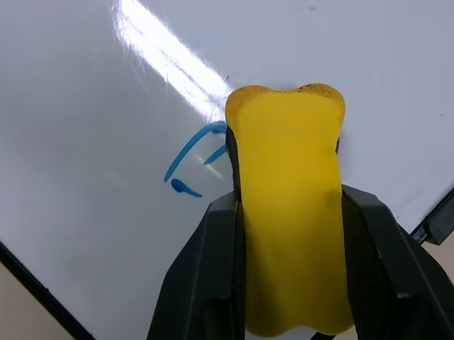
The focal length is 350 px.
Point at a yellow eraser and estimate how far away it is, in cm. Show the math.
Position in the image: (286, 224)
Opposite edges: (284, 91), (293, 328)
Size in the image = √((293 - 284)² + (328 - 91)²) = 237 px
True size ≈ 6.4 cm
Distance = focal length · true size / size in the image = 350 · 6.4 / 237 = 9.5 cm
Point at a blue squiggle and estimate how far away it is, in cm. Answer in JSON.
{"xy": [183, 150], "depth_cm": 11.8}
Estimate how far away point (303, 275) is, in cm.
8.9
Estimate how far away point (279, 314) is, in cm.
8.9
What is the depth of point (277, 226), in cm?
9.0
